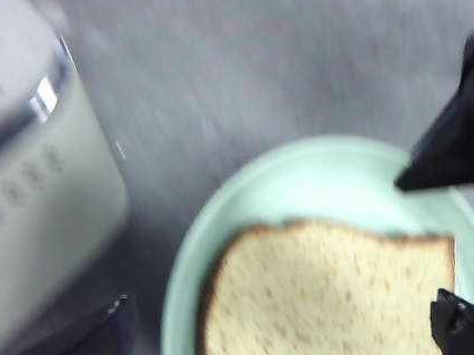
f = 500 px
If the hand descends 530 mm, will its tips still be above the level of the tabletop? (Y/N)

N

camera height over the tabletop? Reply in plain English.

It's 395 mm up.

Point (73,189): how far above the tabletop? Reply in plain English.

Its height is 103 mm.

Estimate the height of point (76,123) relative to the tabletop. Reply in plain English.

Its height is 146 mm.

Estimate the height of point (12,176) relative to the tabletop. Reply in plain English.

It's 154 mm up.

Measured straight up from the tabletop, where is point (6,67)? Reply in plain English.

It's 185 mm up.

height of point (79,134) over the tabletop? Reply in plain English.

It's 138 mm up.

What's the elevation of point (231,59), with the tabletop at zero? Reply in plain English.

It's 0 mm up.

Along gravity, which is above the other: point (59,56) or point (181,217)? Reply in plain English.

It's point (59,56).

